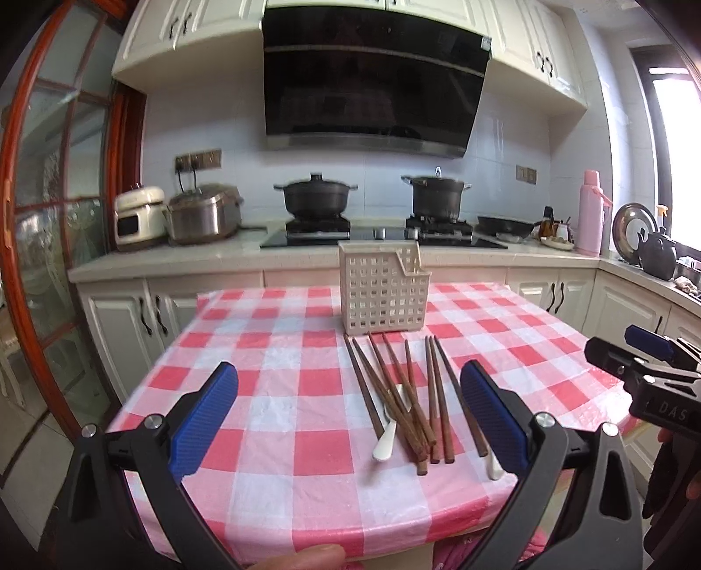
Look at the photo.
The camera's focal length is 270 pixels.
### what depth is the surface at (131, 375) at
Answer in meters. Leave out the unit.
0.738

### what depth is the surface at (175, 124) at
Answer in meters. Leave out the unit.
0.959

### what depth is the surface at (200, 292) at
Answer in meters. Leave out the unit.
0.674

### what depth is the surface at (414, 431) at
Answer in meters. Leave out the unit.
0.234

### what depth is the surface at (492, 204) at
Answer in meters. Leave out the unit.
1.291

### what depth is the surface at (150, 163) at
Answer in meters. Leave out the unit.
1.003

